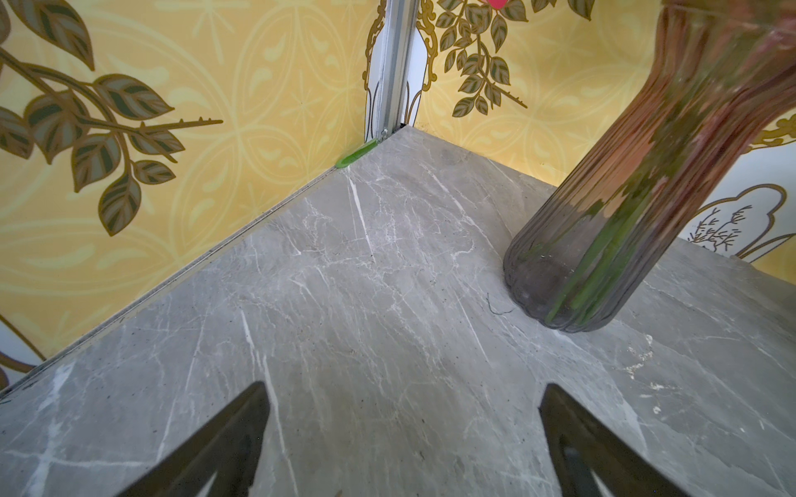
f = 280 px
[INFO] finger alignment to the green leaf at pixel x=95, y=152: left: 7.9 inches and up: 2.1 inches
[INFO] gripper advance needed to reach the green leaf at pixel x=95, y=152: 5.0 inches
